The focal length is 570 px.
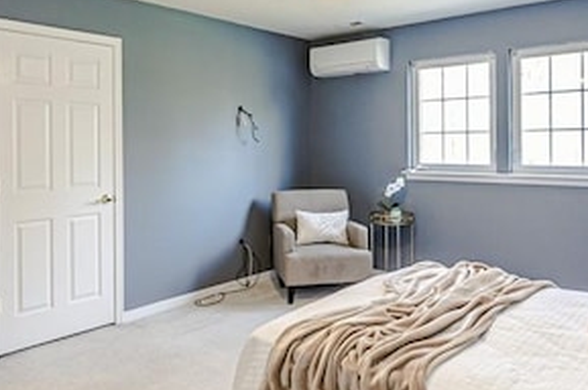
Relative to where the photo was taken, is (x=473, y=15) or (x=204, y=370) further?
(x=473, y=15)

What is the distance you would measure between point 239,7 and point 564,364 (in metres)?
3.51

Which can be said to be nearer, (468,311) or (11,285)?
(468,311)

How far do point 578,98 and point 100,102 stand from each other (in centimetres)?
362

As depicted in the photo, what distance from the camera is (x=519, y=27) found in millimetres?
4520

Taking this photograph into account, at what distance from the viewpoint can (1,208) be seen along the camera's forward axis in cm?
354

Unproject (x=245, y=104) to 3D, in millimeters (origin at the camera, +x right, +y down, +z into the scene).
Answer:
(-455, -851, 5174)

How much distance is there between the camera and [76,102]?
388 cm

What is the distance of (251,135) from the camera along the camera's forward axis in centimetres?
528

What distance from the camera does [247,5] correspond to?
171 inches

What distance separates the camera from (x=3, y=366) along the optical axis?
3453mm

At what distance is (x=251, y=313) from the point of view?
14.5ft

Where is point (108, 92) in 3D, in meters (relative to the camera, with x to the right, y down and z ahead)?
(-1.36, -0.76, 4.07)

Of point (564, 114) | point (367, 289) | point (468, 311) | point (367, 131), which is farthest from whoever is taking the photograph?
point (367, 131)

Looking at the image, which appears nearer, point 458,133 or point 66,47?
point 66,47

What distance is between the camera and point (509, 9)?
455 centimetres

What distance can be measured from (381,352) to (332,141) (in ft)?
13.1

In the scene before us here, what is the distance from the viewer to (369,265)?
475 centimetres

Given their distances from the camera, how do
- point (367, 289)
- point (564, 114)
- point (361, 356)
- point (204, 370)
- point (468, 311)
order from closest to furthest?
point (361, 356), point (468, 311), point (367, 289), point (204, 370), point (564, 114)

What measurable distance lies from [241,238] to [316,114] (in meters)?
1.57

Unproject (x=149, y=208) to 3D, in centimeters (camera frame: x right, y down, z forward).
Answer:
(-114, 9, 444)

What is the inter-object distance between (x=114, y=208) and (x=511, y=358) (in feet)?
10.1

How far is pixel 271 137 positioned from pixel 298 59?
0.90m
